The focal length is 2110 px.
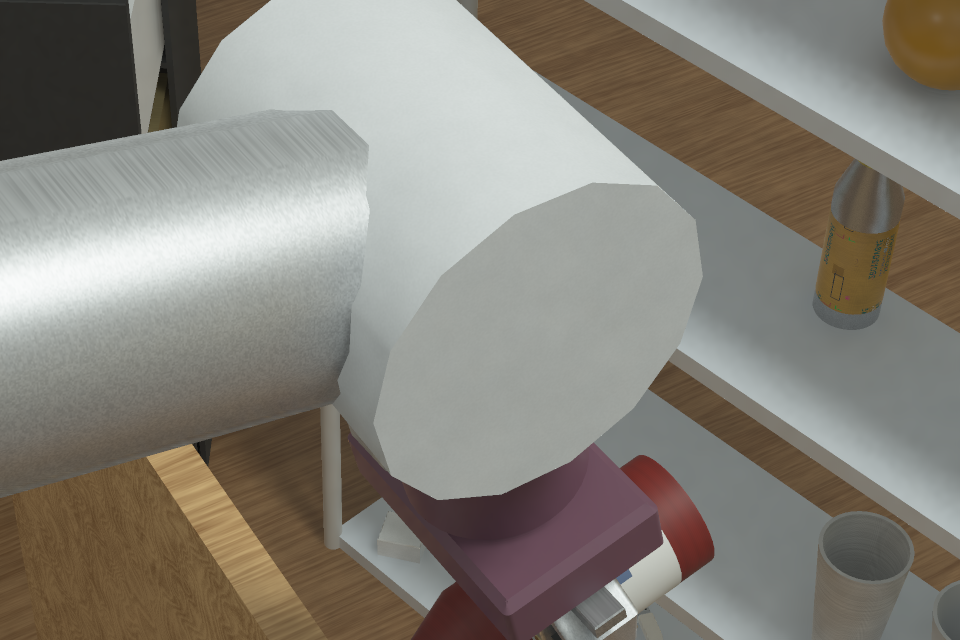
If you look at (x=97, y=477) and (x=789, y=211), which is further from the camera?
(x=789, y=211)

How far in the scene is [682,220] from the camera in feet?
1.817

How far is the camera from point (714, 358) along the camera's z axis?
147.4 centimetres

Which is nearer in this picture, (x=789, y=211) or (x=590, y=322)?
(x=590, y=322)

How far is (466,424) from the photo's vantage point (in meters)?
0.555

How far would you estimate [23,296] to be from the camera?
0.480 metres

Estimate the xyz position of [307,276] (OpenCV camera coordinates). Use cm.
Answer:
(-4.3, -1.1, 52.1)

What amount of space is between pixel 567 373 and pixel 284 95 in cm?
10.6

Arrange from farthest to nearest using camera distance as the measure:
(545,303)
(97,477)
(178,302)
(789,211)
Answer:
1. (789,211)
2. (97,477)
3. (545,303)
4. (178,302)

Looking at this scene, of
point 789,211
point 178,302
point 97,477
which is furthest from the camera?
point 789,211

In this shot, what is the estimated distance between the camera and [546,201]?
1.697 ft

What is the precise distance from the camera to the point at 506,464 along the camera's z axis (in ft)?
1.891

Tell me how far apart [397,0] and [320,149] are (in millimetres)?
64

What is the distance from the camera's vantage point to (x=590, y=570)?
0.653 metres

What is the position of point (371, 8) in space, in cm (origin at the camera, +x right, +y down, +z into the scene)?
(-3.0, -8.5, 57.5)

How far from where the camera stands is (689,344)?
148.4 cm

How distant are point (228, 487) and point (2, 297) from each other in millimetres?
1611

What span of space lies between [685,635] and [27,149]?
75.1cm

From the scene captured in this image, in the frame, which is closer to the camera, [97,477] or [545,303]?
[545,303]

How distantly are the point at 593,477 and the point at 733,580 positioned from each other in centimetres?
101.8

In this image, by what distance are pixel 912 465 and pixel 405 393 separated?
929 mm

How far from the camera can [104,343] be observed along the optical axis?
19.31 inches

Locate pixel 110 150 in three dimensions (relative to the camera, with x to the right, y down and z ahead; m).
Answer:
(-0.091, -0.042, 0.521)
